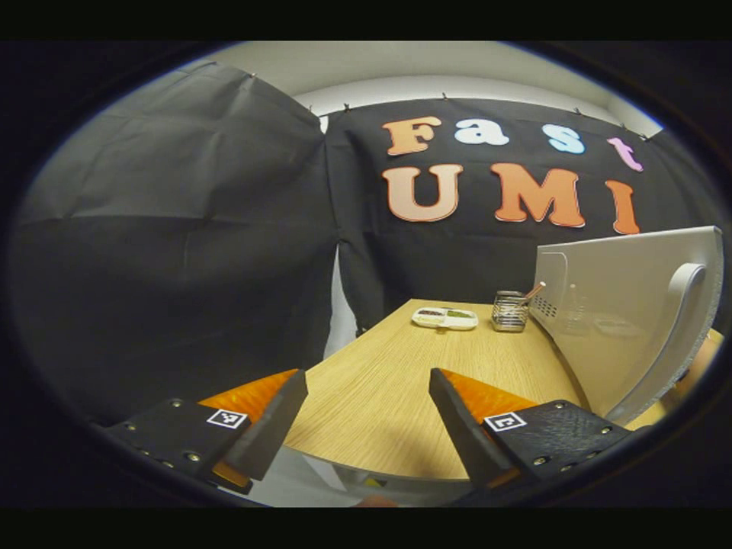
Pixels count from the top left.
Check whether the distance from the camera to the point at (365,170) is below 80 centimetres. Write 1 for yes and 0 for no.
0
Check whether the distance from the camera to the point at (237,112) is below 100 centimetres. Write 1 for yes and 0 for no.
1
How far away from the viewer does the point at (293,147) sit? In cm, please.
84.9 centimetres
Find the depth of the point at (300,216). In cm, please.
91.5 centimetres
